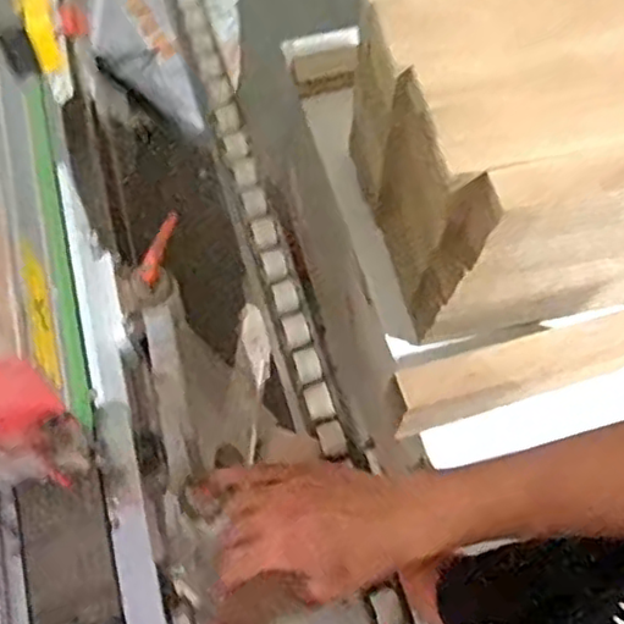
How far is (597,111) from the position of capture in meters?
0.796

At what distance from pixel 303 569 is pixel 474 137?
1.434 ft

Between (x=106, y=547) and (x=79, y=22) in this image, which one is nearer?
(x=106, y=547)

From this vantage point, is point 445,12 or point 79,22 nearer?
point 445,12

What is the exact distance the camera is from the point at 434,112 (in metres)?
0.749

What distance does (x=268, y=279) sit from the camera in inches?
33.54

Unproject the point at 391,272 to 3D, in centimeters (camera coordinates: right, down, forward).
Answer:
(10.4, -5.2, 101.5)

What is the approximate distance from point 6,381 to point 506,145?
0.501 m

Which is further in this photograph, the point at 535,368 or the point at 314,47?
the point at 314,47

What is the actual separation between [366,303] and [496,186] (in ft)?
1.156

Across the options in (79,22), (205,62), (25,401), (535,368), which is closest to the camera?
(25,401)

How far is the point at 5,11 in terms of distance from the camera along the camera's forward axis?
0.695 meters

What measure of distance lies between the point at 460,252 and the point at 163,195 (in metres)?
1.100

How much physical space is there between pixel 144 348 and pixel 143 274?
0.100 meters

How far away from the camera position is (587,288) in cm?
94.5

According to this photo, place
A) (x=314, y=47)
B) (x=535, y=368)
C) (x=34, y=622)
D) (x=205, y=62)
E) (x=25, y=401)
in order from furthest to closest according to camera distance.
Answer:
1. (x=314, y=47)
2. (x=205, y=62)
3. (x=535, y=368)
4. (x=34, y=622)
5. (x=25, y=401)

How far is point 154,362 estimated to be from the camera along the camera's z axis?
1013mm

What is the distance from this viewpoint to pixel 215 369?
1013mm

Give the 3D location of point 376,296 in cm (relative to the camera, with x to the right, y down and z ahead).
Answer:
(8.4, -2.1, 99.9)

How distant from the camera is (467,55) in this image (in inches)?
31.91

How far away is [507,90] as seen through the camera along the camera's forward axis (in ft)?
2.630

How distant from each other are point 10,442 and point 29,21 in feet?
1.287

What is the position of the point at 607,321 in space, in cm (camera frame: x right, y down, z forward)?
(33.5, 1.1, 87.8)
